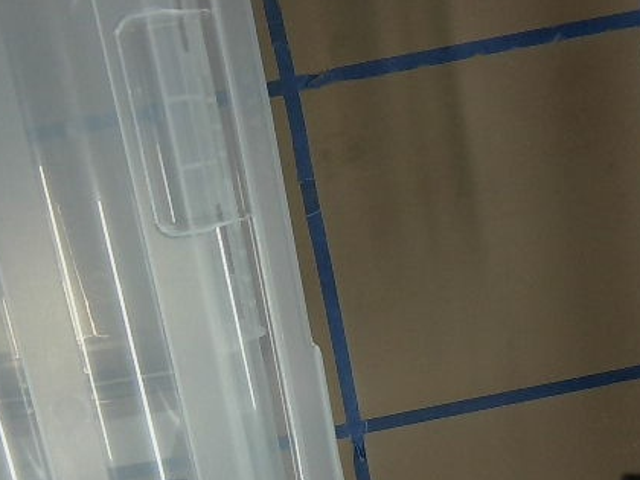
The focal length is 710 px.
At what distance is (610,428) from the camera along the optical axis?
49.9cm

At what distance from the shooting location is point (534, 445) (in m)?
0.500

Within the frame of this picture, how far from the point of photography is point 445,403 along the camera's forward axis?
49.4 centimetres

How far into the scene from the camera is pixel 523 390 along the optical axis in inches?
19.40

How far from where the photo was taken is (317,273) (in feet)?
1.559

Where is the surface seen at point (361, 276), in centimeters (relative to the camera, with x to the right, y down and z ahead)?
(2.8, 2.5, 47.6)

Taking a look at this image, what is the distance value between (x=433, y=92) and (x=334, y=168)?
0.081 meters

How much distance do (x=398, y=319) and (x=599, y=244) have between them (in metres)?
0.146

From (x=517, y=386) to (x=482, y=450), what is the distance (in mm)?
53

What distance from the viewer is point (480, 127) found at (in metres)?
0.460

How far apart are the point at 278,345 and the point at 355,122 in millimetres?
192

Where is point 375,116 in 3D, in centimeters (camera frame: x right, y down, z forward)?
(3.6, -8.0, 45.8)

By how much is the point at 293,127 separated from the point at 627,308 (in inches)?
10.26

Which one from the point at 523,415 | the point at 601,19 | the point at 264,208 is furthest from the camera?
the point at 523,415

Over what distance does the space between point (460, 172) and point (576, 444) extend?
0.702 feet

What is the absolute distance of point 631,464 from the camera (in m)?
0.504

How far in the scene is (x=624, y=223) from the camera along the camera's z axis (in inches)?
18.60

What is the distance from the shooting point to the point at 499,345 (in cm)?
48.7

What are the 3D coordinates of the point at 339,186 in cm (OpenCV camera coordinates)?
(1.3, -3.5, 46.5)

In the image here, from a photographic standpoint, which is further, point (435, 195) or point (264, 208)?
point (435, 195)

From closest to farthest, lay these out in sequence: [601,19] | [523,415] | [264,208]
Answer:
1. [264,208]
2. [601,19]
3. [523,415]

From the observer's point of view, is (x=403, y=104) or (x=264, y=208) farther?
(x=403, y=104)

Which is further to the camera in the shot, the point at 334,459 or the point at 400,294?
the point at 400,294
